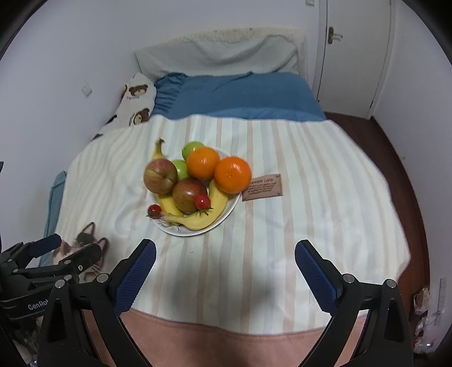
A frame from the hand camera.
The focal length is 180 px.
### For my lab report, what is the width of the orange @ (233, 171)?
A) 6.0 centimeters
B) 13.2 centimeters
A

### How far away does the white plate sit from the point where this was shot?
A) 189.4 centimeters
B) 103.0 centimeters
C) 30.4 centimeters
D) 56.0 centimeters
C

